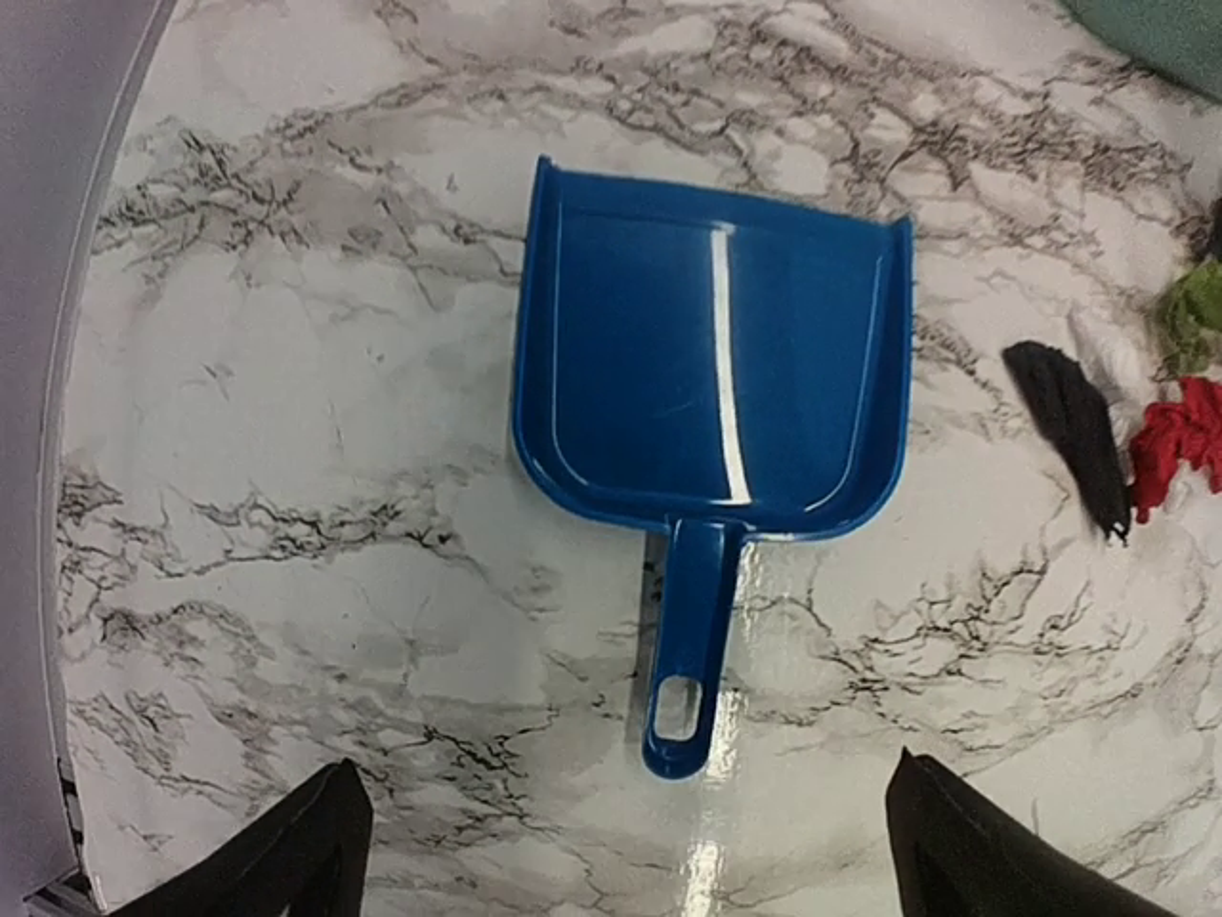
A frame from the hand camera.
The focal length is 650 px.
What depth does the camera see the dustpan handle at?
a: 4.4 inches
b: 7.1 inches
-> b
distance from camera to the blue dustpan?
a: 11.9 inches
b: 7.8 inches
-> b
width of the dustpan handle?
-> 0.8 inches
Could you tell me how far apart the blue dustpan seen at x=715, y=342 and the dustpan handle seen at x=701, y=558 really are?
a: 4.6 inches
b: 2.7 inches
-> b
